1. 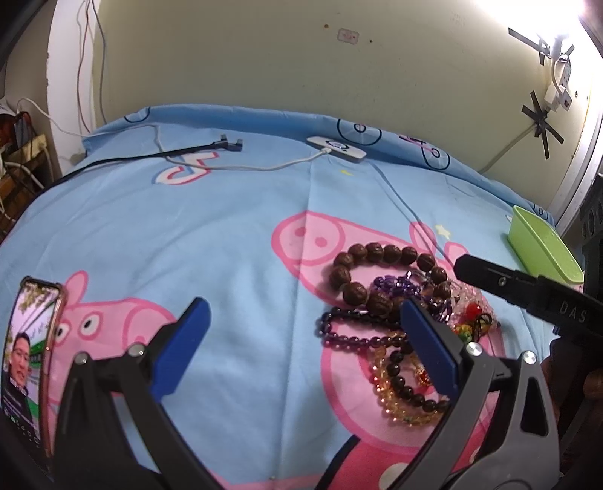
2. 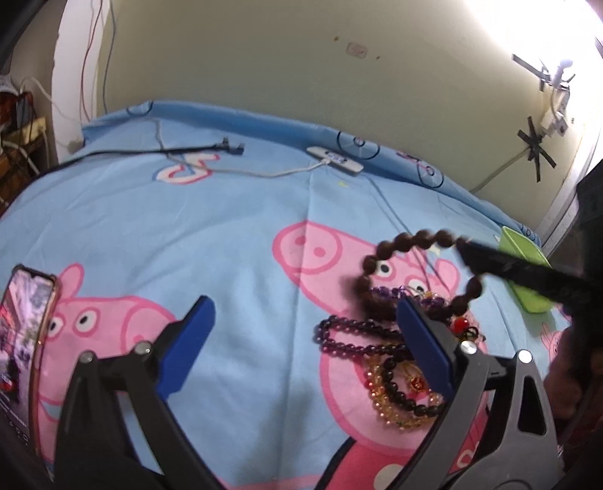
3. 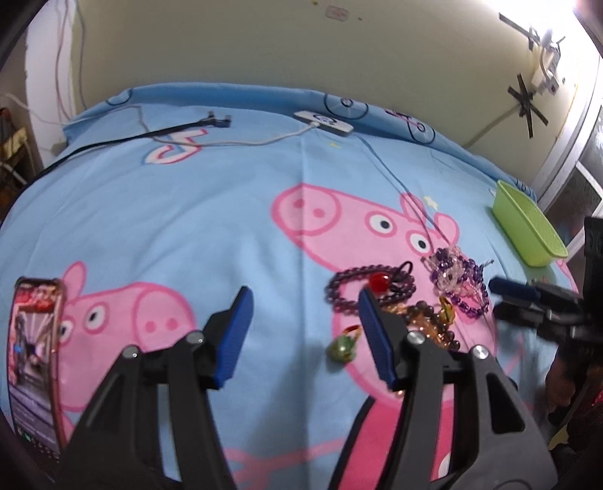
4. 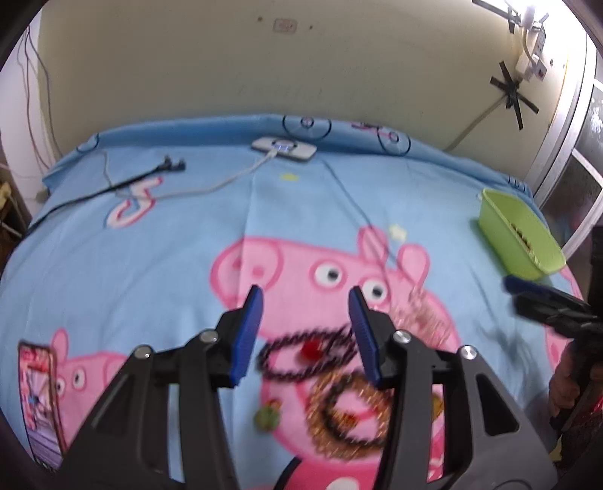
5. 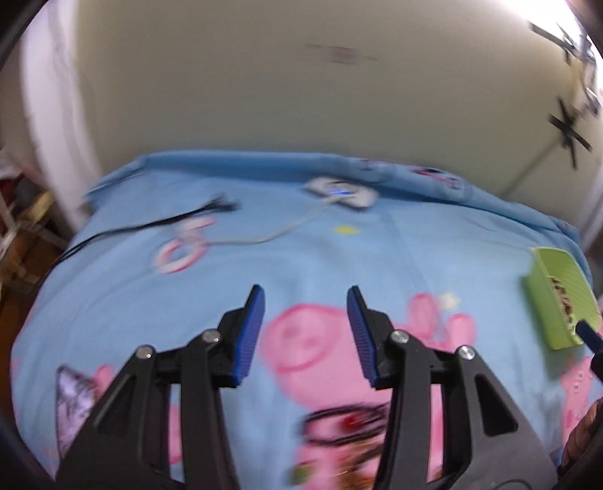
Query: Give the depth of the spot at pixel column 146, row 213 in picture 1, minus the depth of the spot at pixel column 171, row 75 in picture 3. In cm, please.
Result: -11 centimetres
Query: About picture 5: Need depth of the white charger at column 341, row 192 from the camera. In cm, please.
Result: approximately 34 centimetres
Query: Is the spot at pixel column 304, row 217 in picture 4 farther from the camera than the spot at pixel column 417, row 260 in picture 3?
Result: yes
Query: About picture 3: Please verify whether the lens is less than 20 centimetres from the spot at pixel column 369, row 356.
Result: yes
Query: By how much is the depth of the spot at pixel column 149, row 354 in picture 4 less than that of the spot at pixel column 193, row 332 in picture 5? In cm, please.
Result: 13 centimetres
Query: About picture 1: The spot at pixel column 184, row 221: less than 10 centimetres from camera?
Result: no
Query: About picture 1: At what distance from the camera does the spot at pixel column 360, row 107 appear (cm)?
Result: approximately 36 centimetres
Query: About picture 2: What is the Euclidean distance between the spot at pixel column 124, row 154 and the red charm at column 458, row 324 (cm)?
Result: approximately 45 centimetres
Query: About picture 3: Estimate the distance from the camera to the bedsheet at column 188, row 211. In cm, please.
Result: approximately 18 centimetres
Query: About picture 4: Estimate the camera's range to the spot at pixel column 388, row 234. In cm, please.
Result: approximately 25 centimetres
